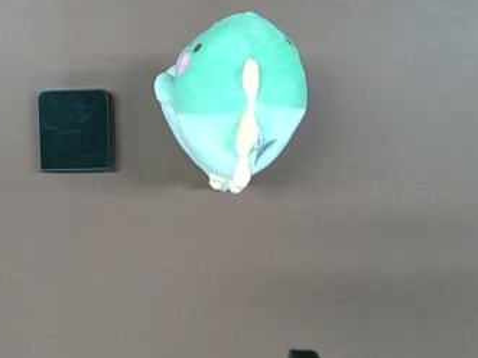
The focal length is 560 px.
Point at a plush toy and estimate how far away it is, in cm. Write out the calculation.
Location: (230, 95)
Opposite edges: (187, 46), (283, 148)
Span in pixels = sqrt((283 - 187)**2 + (148 - 46)**2) = 140 px
Physical span ~ 10.6 cm
Distance from the camera = focal length * physical span / span in pixels = 560 * 10.6 / 140 = 42.4 cm
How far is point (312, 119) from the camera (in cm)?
57.5
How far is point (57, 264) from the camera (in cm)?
59.7
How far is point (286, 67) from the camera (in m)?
0.410
